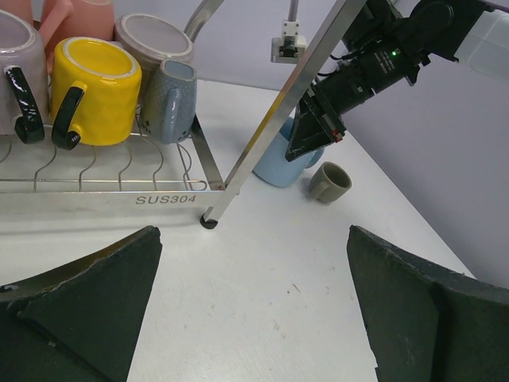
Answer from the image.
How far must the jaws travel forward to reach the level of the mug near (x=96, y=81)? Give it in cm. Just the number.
19
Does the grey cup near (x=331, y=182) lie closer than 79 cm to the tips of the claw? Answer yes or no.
Yes.
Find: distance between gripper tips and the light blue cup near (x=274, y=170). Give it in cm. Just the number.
37
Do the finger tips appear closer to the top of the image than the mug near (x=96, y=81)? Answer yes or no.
No.
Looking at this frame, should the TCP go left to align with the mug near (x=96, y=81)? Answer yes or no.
Yes.
